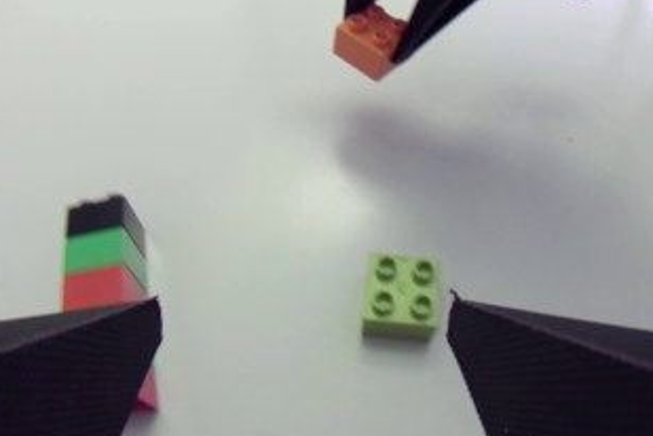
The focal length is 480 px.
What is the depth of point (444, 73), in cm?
30.0
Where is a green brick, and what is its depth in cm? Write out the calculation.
Location: (400, 314)
Opposite edges: (399, 338), (405, 258)
Apparent size = sqrt((405 - 399)^2 + (338 - 258)^2) = 80 px
Actual size: about 3.4 cm
Depth = focal length * actual size / apparent size = 480 * 3.4 / 80 = 20.4 cm
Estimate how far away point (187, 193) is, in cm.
25.5
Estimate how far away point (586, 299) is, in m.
0.200
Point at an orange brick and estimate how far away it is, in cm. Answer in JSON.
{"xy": [368, 30], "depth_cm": 23.4}
